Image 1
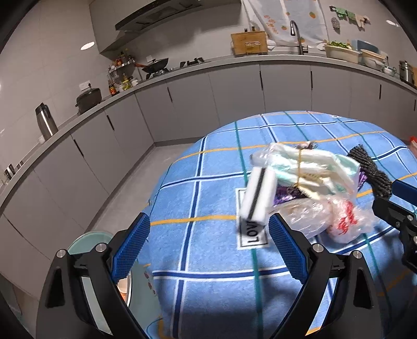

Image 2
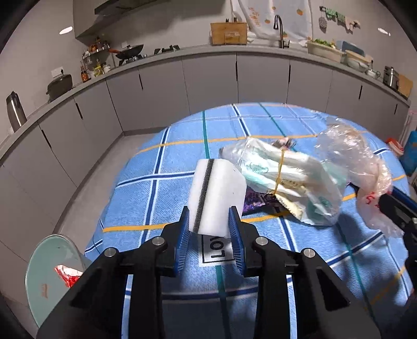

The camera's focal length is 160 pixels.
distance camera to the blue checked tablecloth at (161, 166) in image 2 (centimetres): 24
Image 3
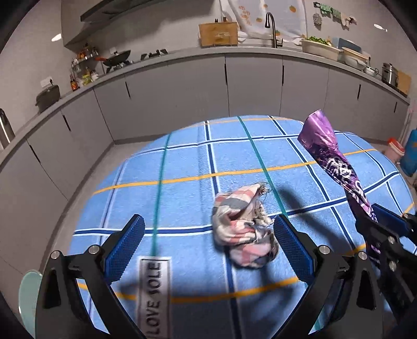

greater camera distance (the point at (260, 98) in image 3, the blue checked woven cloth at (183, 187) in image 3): point at (260, 98) in image 3
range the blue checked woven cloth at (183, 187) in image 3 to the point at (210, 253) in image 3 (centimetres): 10
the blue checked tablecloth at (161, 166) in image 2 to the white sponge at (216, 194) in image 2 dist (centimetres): 15
